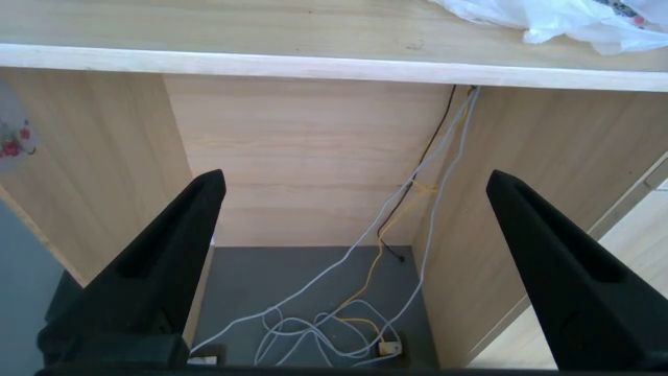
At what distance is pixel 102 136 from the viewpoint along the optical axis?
0.572 metres

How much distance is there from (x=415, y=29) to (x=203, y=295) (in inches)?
42.18

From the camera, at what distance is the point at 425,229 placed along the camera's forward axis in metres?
1.153

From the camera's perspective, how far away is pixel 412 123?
922 millimetres

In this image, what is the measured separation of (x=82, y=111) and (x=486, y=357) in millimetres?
974

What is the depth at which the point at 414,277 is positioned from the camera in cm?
122.1

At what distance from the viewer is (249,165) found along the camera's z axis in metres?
0.991

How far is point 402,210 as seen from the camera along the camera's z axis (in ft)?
3.781

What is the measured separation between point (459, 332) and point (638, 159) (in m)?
0.638

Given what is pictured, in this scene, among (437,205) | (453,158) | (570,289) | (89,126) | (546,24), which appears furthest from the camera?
(437,205)

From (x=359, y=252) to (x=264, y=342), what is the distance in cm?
44.1

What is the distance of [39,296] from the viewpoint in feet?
3.653

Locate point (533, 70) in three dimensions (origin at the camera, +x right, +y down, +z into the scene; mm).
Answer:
(163, -101, 282)

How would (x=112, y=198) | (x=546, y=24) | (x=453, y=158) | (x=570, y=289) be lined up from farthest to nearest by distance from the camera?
(x=453, y=158)
(x=112, y=198)
(x=546, y=24)
(x=570, y=289)

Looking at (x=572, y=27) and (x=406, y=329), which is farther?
(x=406, y=329)

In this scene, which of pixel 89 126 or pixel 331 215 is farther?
pixel 331 215

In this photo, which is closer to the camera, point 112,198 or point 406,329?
point 112,198

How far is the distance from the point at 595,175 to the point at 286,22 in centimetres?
48.3

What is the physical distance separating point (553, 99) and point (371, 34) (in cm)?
44.4

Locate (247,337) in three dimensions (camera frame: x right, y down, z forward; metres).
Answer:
(-0.265, 0.441, 1.066)

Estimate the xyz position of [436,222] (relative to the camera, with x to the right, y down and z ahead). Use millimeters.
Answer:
(315, 89, 1068)

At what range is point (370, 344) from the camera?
1.075 m

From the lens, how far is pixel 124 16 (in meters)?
0.311
